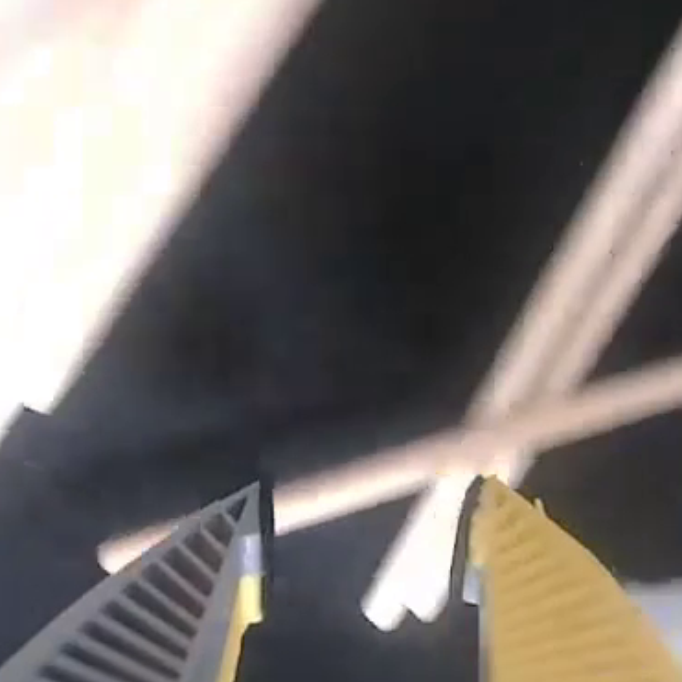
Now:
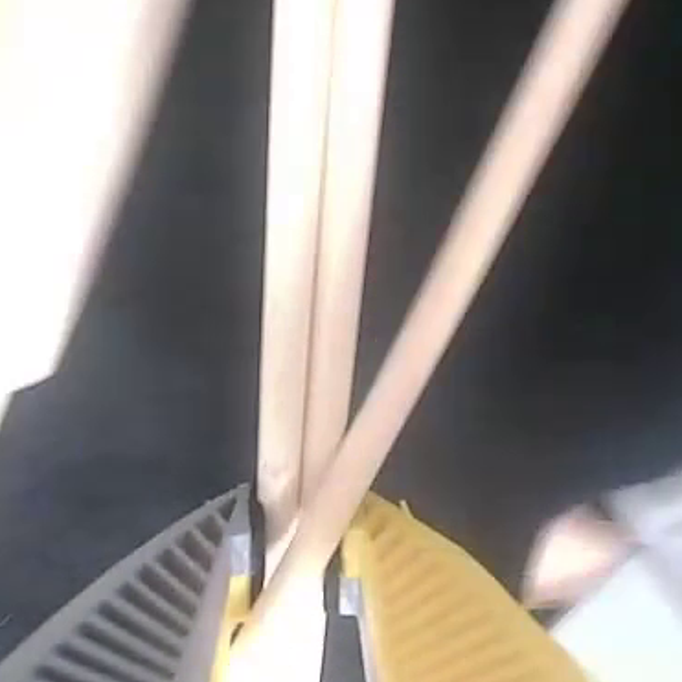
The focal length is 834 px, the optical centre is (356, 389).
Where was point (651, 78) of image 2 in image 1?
out of view
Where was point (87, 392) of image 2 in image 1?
[112, 406]
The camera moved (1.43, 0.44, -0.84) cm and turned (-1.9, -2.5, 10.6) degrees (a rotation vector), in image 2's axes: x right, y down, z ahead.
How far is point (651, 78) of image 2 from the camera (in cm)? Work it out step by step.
Match in image 1: out of view, so can't triangulate
Depth by eye ≈ 13.7 cm
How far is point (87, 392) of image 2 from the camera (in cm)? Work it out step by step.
Match in image 1: (112, 406)
Lens distortion: small
Without the rotation = (112, 406) rotated by (1.9, 2.5, -10.6) degrees = (156, 419)
Disparity in x = 156 - 87 = 69 px
Pixels from centre = 156 - 356 = -200 px
Depth = (focal length * move right - pixels from centre * move ahead) / disparity = (834 * 1.43 - (-200) * (-0.84)) / 69 = (1192.62 - 168) / 69 = 1024.62 / 69 = 14.8 cm
